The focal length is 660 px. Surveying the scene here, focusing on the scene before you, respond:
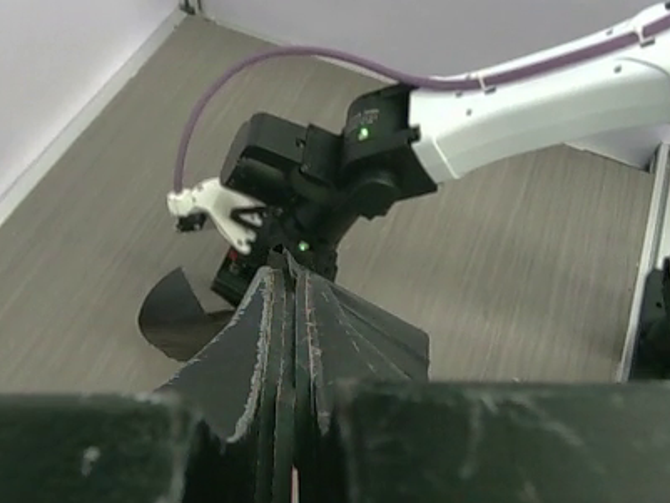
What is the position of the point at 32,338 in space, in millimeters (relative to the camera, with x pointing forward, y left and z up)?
(690, 322, -92)

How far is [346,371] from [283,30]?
96.8 cm

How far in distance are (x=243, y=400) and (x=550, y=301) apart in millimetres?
728

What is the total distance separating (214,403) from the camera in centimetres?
7.5

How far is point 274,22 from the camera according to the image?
0.979 meters

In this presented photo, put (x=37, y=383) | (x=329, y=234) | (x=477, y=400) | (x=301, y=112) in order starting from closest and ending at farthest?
(x=477, y=400)
(x=329, y=234)
(x=37, y=383)
(x=301, y=112)

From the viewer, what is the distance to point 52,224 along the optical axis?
0.766m

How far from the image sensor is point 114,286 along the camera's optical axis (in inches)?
28.70

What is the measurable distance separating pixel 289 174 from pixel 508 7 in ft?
1.540

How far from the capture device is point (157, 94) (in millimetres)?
889

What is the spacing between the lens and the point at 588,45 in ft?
1.323

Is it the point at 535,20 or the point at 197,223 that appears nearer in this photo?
the point at 197,223

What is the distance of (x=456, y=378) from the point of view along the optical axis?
27.63 inches

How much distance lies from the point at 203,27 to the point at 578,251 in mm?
622

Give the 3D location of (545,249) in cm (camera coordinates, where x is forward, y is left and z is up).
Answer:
(79.4, -25.0, 0.3)

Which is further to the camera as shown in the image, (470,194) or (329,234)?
(470,194)

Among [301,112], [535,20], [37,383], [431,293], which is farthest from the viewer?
[301,112]

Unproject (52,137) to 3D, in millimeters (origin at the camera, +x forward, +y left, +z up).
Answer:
(835, 371, 149)

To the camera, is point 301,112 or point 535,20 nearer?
point 535,20

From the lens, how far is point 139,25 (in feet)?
3.041

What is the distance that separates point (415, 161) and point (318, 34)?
22.82 inches

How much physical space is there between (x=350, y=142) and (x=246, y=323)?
38.9 cm

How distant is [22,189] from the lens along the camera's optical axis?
0.790m
